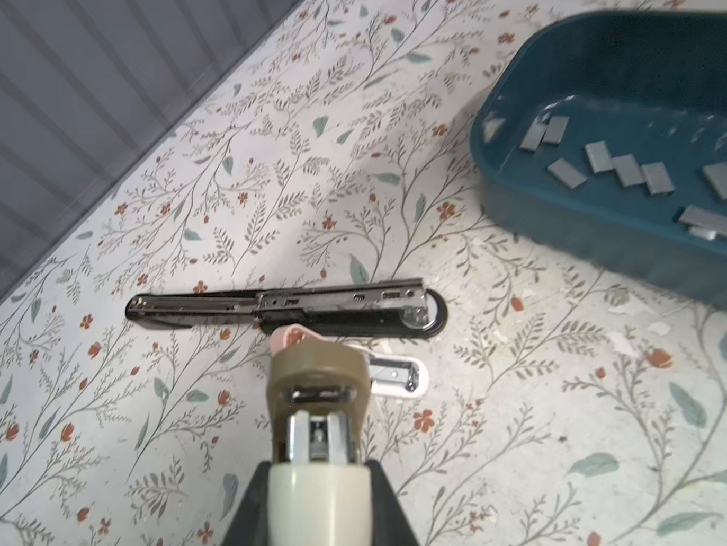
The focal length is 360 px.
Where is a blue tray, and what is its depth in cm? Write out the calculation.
Position in the image: (694, 90)
Edge pixels: (646, 280), (652, 12)
Size in pixels = sqrt((652 - 646)^2 + (280 - 12)^2) = 268 px
True size ≈ 17.7 cm
Depth = focal length * true size / size in pixels = 360 * 17.7 / 268 = 23.8 cm
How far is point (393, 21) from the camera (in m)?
0.450
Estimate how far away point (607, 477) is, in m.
0.200
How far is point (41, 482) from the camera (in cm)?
32.1
